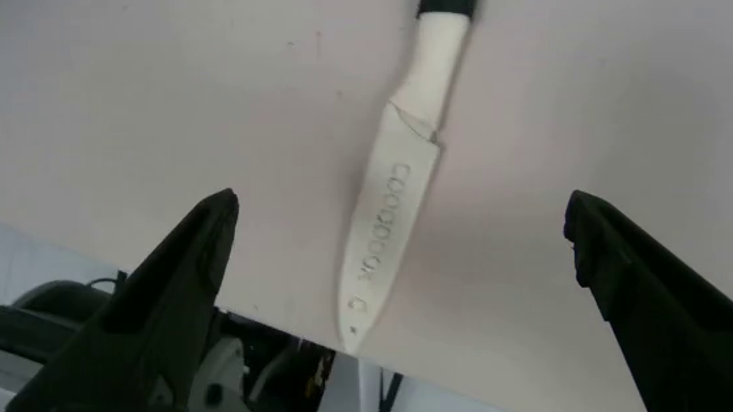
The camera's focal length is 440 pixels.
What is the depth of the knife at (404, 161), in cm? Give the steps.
Physical size: about 2.5 cm
Endpoints: (371, 152), (432, 170)
Size in pixels = sqrt((432 - 371)^2 + (170 - 152)^2) = 64 px
Distance from the camera = focal length * physical size / size in pixels = 440 * 2.5 / 64 = 17.2 cm
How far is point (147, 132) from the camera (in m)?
0.180
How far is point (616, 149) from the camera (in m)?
0.160
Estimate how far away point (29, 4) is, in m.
0.177
